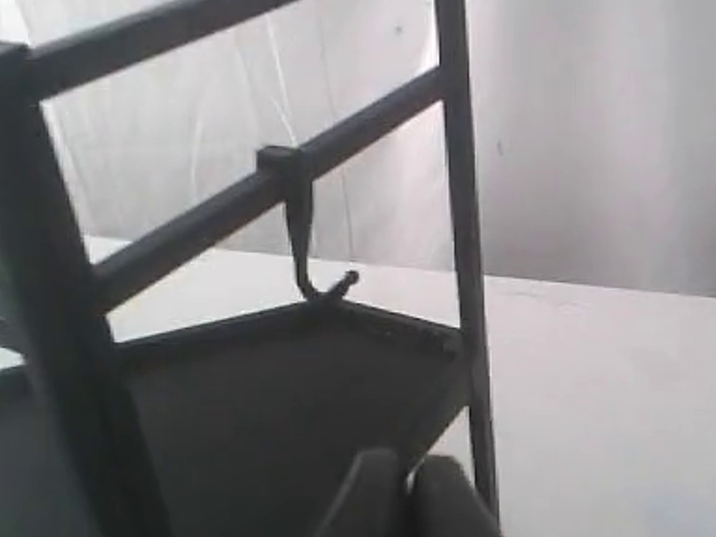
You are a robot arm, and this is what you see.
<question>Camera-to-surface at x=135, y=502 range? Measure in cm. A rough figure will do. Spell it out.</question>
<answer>twenty-seven centimetres</answer>
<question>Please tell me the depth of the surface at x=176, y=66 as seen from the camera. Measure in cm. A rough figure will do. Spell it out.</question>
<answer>ninety-eight centimetres</answer>
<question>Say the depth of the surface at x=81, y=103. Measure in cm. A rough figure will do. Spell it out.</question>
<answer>one hundred seven centimetres</answer>
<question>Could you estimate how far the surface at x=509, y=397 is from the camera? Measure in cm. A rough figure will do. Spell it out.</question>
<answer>seventy centimetres</answer>
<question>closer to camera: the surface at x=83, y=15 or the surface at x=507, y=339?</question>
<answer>the surface at x=507, y=339</answer>
